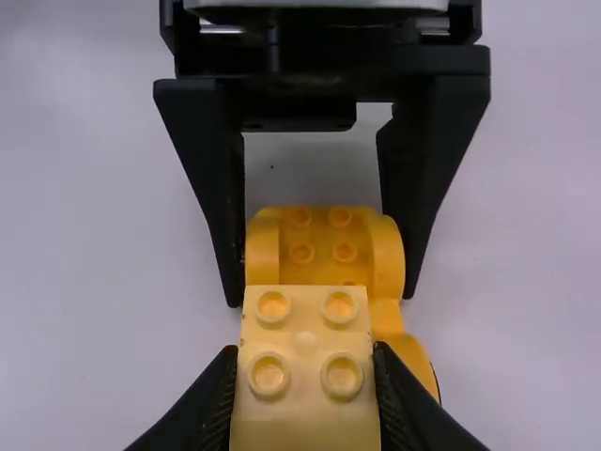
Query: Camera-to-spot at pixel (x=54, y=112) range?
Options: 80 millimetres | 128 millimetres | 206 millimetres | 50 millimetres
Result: 206 millimetres
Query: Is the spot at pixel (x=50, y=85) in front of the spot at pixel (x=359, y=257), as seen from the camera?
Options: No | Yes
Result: No
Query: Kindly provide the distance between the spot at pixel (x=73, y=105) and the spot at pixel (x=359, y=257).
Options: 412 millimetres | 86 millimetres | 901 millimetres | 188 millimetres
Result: 188 millimetres
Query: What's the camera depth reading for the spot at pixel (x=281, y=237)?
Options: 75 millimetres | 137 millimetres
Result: 137 millimetres
